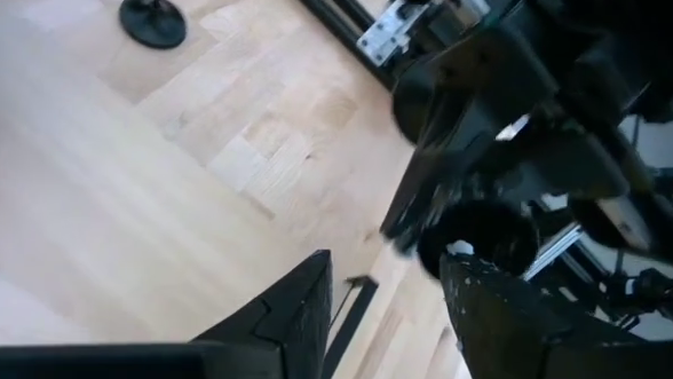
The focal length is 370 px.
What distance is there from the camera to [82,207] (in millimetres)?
222

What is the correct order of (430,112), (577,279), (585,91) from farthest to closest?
1. (577,279)
2. (430,112)
3. (585,91)

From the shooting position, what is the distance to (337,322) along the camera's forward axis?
0.917 ft

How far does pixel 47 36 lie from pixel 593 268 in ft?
2.840

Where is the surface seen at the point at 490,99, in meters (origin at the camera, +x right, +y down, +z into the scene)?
(0.051, -0.030, 0.121)

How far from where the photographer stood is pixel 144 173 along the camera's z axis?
0.243 meters

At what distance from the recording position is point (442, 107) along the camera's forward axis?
0.475ft

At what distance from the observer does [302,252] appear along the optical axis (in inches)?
10.98

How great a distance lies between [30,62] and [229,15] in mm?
293

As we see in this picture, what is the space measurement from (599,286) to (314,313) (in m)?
0.816

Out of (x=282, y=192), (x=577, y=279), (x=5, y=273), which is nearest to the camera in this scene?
(x=5, y=273)

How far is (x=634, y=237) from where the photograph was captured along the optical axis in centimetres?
15.5

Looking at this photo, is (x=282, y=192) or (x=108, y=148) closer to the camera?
(x=108, y=148)

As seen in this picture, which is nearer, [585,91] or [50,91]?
[585,91]

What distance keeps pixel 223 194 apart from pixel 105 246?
0.077m

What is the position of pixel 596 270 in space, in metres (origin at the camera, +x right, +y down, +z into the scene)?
(0.514, 0.160, 0.703)

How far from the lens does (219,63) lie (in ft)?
1.494

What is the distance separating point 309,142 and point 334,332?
270 millimetres

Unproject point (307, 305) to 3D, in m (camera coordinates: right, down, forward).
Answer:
(-0.006, 0.023, 0.073)

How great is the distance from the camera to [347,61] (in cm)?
55.7

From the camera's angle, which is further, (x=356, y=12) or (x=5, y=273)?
(x=356, y=12)

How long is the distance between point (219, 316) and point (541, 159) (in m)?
0.207

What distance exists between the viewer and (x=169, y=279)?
231mm
